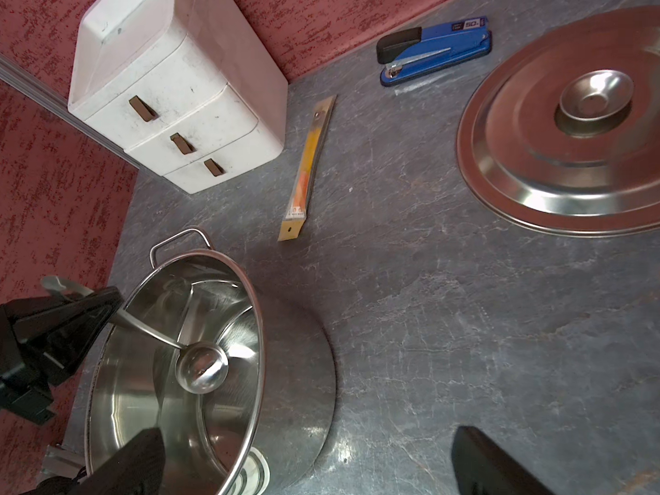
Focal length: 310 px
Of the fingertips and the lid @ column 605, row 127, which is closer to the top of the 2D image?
the lid @ column 605, row 127
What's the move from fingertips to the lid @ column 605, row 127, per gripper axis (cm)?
right 30.5 centimetres, up 7.0 centimetres, forward 28.2 centimetres
